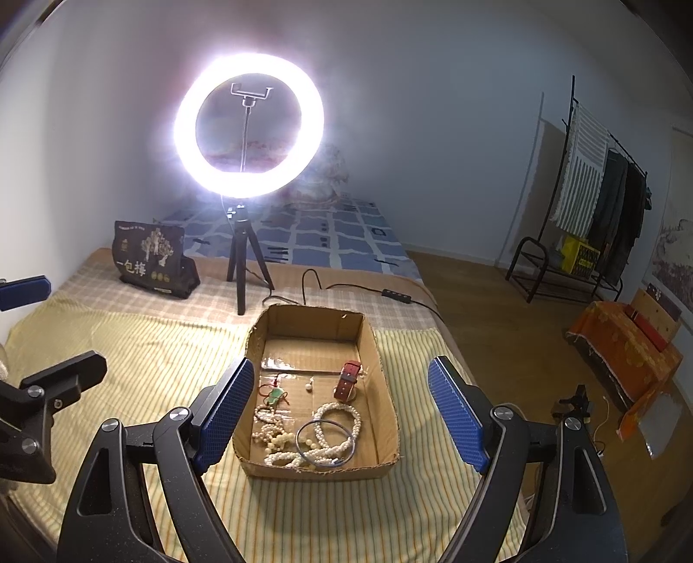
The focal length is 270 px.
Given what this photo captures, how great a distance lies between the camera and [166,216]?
3.151 ft

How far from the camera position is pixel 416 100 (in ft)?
4.42

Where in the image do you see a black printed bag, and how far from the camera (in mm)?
(150, 260), 459 mm

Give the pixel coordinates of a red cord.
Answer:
[275,393]

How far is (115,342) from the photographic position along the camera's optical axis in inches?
13.42

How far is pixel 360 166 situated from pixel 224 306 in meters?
1.41

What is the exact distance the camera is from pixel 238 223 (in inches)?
18.23

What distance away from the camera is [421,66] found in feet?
3.98

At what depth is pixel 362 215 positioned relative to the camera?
130.9 centimetres

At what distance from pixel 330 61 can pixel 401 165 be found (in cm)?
85.1

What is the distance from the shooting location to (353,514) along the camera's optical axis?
211 millimetres

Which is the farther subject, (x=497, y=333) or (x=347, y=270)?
(x=497, y=333)

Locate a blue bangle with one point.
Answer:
[325,442]

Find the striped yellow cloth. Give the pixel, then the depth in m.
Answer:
[143,355], 0.341 m

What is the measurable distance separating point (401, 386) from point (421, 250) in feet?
5.42

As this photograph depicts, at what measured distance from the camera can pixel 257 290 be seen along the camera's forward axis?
1.855ft

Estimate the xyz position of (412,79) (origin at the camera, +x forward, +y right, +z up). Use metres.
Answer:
(1.270, 0.454, 1.329)

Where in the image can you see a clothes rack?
(594, 208)

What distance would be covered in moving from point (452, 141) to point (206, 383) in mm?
1862

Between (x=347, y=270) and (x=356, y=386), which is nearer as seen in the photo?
(x=356, y=386)

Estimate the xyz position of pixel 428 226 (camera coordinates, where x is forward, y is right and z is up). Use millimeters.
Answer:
(1810, 626, 439)

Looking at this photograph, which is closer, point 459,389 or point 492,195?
point 459,389

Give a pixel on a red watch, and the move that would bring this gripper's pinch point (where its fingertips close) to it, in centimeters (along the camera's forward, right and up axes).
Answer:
[349,378], offset (19.2, 1.0, -7.6)
